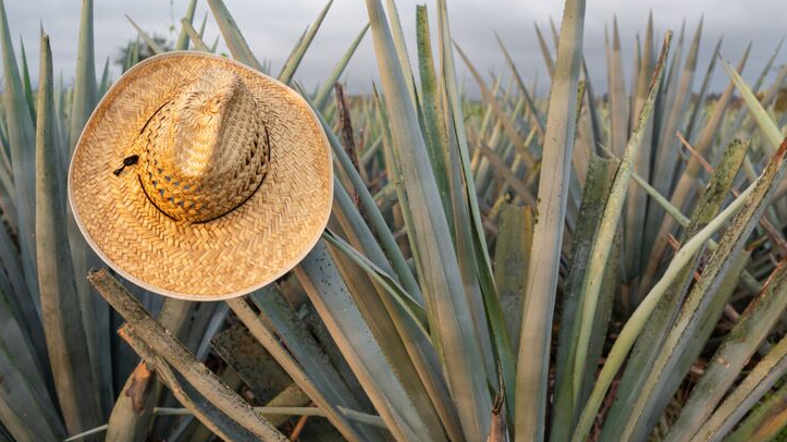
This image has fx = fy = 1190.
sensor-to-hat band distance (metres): 1.72
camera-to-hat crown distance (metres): 1.61
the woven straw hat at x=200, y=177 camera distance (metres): 1.63
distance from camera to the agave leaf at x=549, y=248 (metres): 1.61
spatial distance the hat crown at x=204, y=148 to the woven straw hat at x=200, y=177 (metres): 0.04
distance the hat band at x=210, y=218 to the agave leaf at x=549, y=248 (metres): 0.50
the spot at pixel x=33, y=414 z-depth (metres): 1.93
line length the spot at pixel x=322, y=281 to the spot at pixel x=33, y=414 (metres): 0.61
